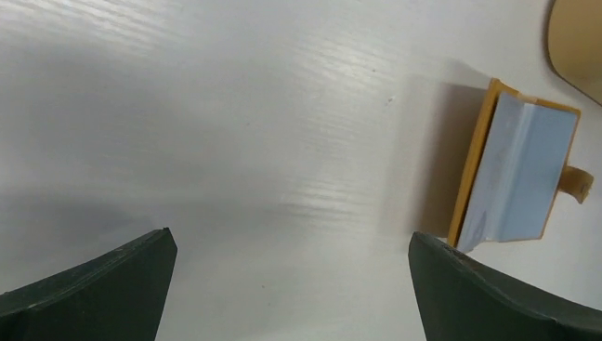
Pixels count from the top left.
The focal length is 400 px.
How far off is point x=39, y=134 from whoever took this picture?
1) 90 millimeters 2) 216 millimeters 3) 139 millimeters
3
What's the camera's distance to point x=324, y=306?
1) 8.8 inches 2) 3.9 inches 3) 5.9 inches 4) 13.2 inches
1
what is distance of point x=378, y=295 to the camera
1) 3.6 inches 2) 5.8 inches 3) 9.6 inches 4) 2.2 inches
3
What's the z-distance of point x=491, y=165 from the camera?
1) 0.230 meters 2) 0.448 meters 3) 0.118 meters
1
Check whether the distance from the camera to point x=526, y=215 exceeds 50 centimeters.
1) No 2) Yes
1
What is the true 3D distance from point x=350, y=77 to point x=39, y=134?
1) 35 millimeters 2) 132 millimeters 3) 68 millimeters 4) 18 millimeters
2
